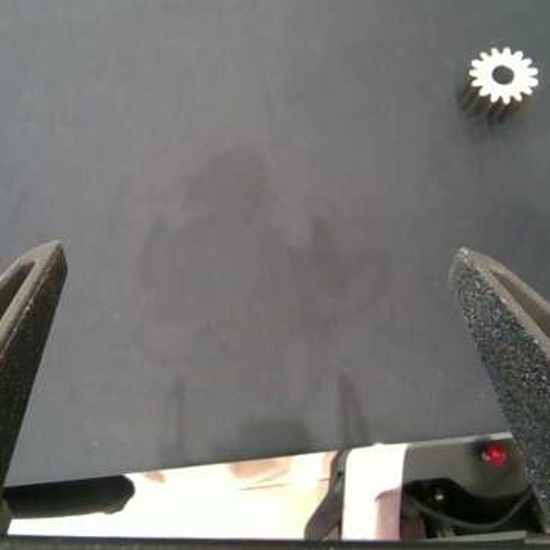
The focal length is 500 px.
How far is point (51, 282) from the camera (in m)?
0.111
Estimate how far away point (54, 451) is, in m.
0.322
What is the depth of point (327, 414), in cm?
31.5
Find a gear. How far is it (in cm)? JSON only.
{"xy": [501, 81], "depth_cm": 34.1}
